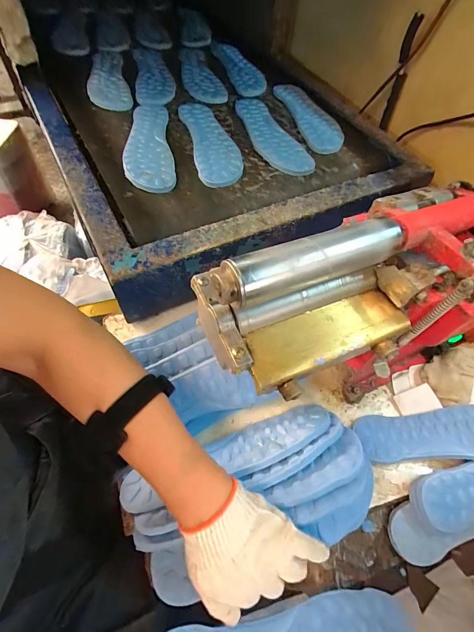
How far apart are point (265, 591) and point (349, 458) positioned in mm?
149

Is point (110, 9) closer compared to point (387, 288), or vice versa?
point (387, 288)

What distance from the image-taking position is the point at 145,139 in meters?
0.573

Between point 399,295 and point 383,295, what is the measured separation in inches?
0.71

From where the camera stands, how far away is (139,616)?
32.9 cm

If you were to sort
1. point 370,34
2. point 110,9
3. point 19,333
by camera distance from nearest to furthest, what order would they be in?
point 19,333, point 370,34, point 110,9

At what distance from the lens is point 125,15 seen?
0.806 meters

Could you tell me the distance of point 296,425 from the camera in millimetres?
404

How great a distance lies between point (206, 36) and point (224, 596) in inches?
42.99

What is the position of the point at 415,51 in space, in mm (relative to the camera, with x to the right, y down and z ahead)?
(327, -485, 608)

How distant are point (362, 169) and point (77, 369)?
59.9 centimetres

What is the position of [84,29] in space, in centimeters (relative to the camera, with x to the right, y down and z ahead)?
(-34.5, -64.8, 75.1)

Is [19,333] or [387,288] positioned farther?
[387,288]

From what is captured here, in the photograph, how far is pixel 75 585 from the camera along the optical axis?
1.083 feet

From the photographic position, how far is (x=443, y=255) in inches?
11.62

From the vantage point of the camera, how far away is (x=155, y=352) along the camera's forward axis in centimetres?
42.7

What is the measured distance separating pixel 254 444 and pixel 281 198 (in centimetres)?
37.8

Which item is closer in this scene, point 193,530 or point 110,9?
point 193,530

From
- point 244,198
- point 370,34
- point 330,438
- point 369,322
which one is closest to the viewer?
point 369,322

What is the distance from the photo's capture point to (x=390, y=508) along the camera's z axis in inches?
16.38

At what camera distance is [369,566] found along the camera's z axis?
38.1cm

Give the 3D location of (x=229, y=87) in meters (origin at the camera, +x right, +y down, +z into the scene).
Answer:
(-0.015, -0.487, 0.710)

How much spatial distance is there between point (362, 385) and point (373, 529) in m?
0.174
